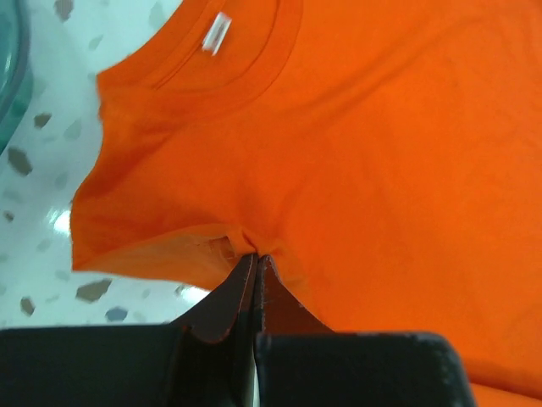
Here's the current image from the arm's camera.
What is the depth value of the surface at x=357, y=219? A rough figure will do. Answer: 29 cm.
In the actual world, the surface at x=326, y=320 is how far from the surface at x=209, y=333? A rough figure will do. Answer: 24 cm.
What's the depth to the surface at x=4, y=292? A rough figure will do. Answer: 24 cm.
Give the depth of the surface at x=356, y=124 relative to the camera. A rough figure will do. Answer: 28 cm.
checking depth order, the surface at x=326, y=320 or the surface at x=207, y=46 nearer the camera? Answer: The surface at x=207, y=46.
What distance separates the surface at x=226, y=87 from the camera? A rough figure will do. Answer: 26 cm.
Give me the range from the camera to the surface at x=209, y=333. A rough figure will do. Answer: 7 cm.
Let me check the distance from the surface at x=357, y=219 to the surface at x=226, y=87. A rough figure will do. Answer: 15 cm.
